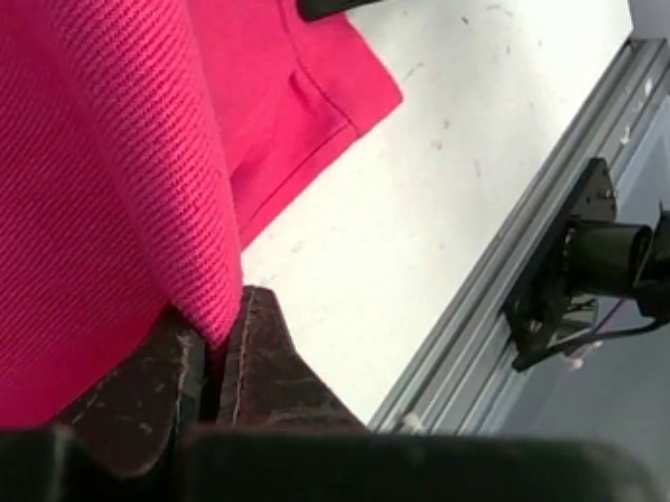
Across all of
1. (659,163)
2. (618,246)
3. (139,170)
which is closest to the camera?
(139,170)

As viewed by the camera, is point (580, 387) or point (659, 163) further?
point (659, 163)

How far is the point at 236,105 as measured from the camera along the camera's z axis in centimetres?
32.4

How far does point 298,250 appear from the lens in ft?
1.35

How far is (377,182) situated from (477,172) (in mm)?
120

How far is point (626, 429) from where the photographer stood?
2.775 ft

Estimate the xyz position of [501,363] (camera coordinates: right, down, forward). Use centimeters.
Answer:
(12.7, 8.7, 60.5)

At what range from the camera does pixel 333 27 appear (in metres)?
0.36

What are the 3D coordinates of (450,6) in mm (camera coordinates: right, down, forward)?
(76, -162, 504)

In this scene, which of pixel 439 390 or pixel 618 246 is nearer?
pixel 439 390

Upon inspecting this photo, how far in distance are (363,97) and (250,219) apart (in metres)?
0.09

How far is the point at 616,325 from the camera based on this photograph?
2.390ft

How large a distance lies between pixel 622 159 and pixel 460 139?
0.968 ft

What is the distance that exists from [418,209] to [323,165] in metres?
0.14

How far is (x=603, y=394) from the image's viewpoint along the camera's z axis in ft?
2.57

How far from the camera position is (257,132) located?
0.34 m

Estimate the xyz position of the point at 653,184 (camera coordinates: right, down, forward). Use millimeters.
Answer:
(334, -71, 830)

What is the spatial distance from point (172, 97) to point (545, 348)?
0.57 metres

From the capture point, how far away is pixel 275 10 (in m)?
0.33

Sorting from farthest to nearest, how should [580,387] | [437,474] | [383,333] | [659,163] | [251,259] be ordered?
[659,163], [580,387], [383,333], [251,259], [437,474]

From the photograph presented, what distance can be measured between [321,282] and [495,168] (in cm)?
20.6

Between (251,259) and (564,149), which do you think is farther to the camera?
(564,149)

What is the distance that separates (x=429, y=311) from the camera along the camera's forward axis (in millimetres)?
520
